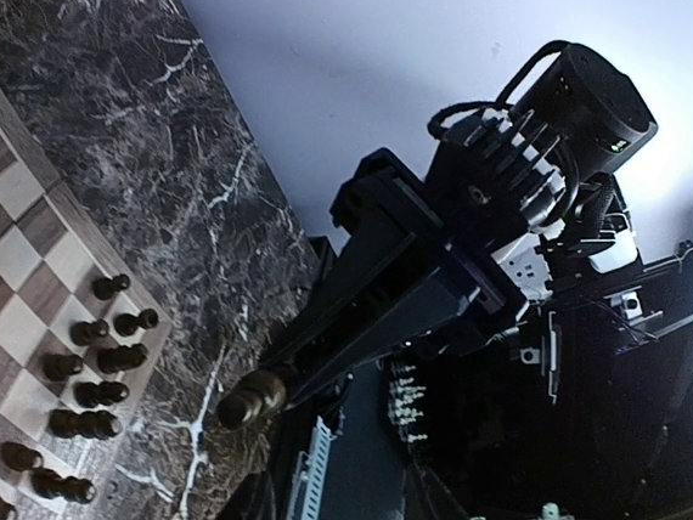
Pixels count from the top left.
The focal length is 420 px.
the point at (389, 253) distance from viewpoint = 167 mm.
the point at (630, 486) distance from viewpoint = 3661 mm.
the point at (610, 137) distance from viewpoint = 161 mm.
the point at (328, 329) distance from viewpoint = 165 mm.
the point at (596, 120) distance from viewpoint = 158 mm.
the point at (641, 92) distance from viewpoint = 548 mm.
the point at (274, 216) depth value = 598 mm.
